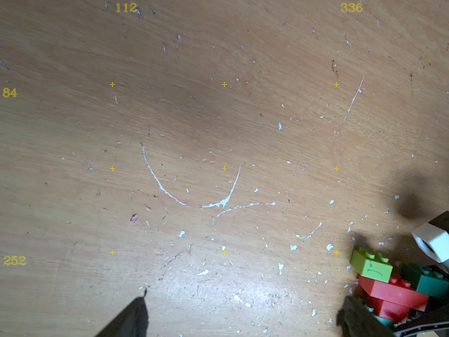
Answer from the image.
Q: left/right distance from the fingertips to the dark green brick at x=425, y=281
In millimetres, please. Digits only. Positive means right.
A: 225
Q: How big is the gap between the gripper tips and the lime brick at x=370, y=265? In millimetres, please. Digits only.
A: 227
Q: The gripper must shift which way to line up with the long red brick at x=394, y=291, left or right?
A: right
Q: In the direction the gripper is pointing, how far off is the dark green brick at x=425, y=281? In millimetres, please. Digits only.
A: 119
